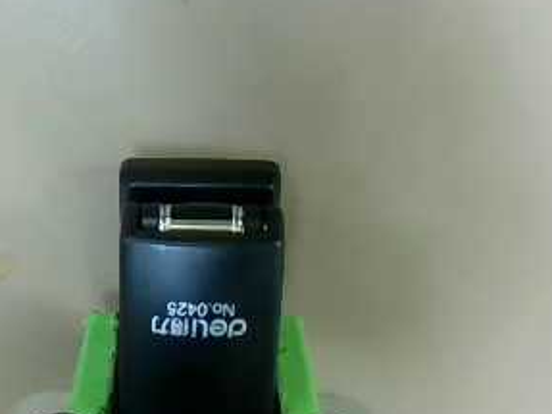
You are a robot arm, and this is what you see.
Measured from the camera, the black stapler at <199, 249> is 109 millimetres away.
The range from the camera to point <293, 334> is 139 millimetres.
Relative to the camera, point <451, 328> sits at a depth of 177 millimetres.
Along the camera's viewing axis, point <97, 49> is 141 millimetres out.
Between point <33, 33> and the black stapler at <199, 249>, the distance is 65 millimetres.
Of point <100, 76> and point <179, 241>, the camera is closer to point <179, 241>.
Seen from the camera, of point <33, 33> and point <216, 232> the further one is point <33, 33>.
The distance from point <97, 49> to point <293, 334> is 71 millimetres.
